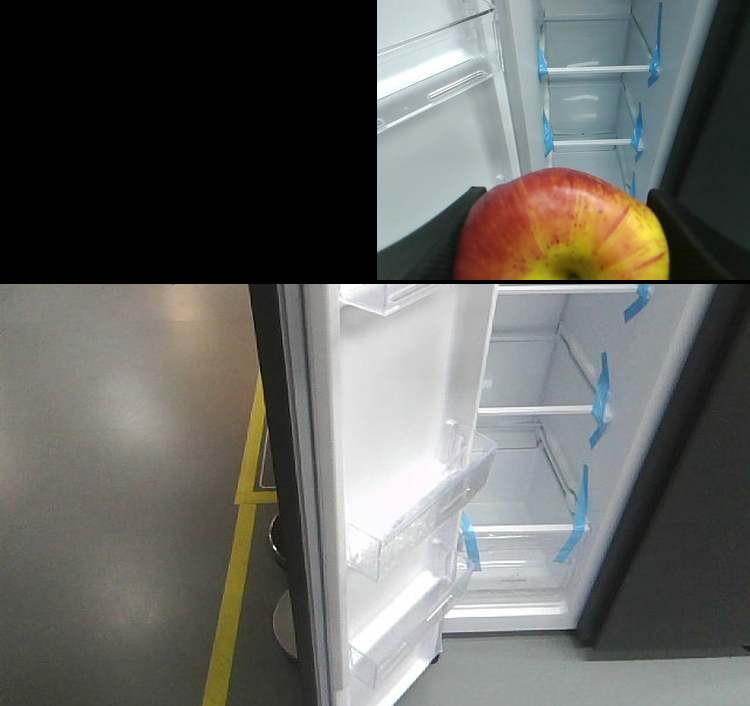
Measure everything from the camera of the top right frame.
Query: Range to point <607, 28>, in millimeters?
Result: 1043 millimeters
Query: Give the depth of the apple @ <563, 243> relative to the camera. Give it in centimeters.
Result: 8.7 centimeters
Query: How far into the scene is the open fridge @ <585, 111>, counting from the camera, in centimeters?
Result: 128.4 centimeters
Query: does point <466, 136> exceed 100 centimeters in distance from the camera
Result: no
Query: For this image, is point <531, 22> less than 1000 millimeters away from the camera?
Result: yes
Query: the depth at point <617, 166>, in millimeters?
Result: 1284 millimeters
